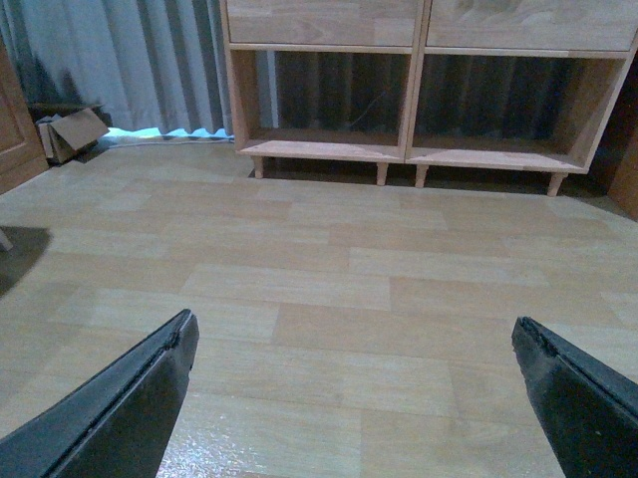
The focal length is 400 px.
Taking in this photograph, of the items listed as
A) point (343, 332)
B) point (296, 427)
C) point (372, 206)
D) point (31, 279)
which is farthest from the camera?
point (372, 206)

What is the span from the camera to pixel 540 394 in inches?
3.52

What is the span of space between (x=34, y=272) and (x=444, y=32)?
1.26 m

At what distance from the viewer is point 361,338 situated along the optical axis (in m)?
0.80

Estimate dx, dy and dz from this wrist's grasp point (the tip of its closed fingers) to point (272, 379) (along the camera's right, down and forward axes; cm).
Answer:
(-9.0, 22.1, 60.8)

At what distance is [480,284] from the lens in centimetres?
96.0

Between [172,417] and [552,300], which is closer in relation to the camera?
[172,417]

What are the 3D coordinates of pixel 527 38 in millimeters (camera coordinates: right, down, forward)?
(591, -582, 1111)

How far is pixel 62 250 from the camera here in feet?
3.40

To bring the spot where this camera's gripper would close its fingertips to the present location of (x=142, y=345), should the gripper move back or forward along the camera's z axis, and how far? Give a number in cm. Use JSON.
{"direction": "back", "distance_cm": 2.1}

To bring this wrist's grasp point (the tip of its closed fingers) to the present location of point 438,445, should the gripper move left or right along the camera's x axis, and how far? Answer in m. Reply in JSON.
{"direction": "right", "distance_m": 0.176}

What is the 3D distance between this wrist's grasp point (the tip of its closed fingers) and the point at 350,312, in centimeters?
78.0

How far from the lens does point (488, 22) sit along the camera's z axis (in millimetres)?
1102

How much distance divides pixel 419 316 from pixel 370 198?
0.58m

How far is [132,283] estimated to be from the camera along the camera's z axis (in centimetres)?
93.2

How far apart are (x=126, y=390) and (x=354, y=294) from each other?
86.0 centimetres

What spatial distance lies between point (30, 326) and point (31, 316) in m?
0.03

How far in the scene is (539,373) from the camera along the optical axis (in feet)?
0.29

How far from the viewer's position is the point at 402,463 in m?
0.59

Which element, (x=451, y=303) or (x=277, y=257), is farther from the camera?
(x=277, y=257)

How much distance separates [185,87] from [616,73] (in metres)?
1.53

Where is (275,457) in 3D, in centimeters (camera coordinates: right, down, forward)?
(-6.4, 32.0, 59.3)

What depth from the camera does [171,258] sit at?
1.02 m

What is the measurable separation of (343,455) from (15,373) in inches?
23.67

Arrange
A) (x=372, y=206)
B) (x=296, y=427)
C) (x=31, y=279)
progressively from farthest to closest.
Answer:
(x=372, y=206)
(x=31, y=279)
(x=296, y=427)

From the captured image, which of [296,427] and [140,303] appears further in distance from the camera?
[140,303]

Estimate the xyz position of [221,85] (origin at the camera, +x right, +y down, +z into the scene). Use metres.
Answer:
(-0.402, -0.665, 1.652)
